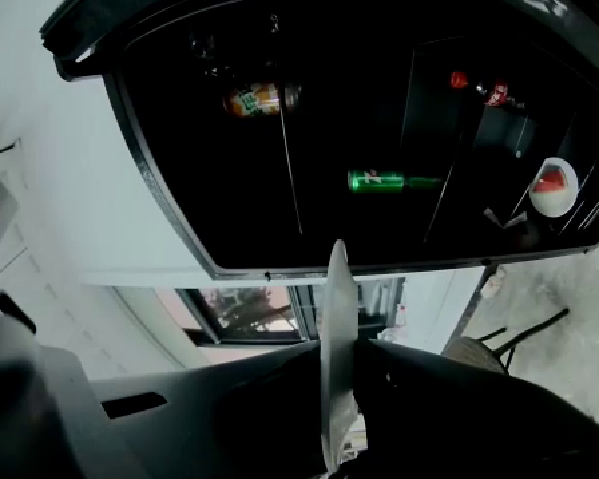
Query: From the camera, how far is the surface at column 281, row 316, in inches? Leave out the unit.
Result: 55.4
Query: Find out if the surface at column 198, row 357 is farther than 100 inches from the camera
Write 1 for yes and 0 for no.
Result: 0
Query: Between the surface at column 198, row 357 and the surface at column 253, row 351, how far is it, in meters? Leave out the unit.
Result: 0.653
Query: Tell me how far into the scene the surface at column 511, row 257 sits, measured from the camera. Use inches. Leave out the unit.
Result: 9.8
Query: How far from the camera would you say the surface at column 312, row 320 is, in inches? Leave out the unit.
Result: 53.8
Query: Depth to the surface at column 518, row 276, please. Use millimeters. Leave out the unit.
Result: 545
